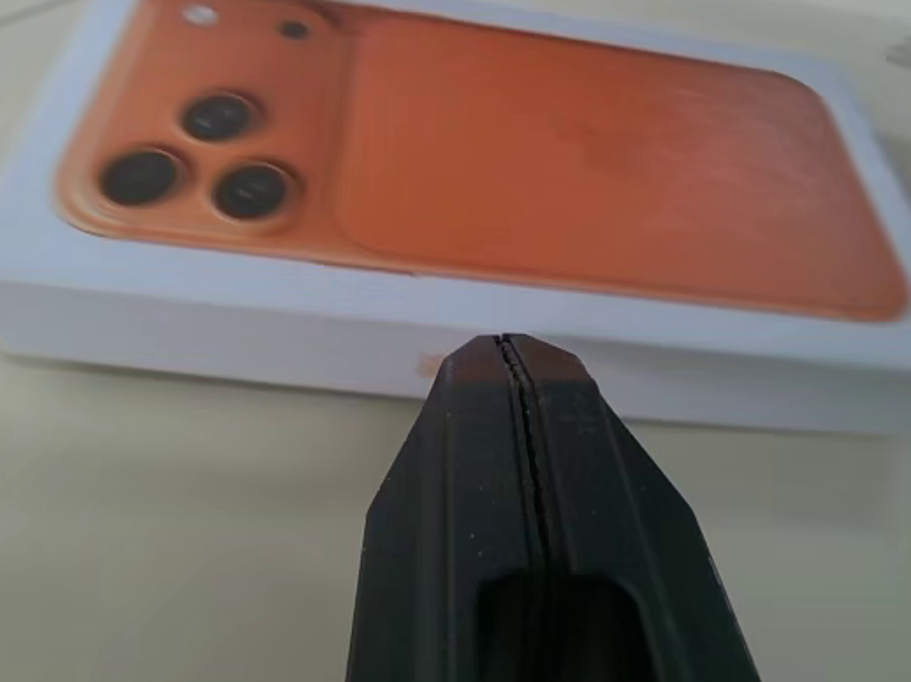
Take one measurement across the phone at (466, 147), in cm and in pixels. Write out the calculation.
Physical size ~ 16.8 cm
Endpoints: (94, 101), (866, 198)
Size in the image = sqrt((866 - 94)**2 + (198 - 101)**2) = 778 px
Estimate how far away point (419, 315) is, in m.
0.116
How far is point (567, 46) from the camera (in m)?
0.171
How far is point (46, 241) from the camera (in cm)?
11.5
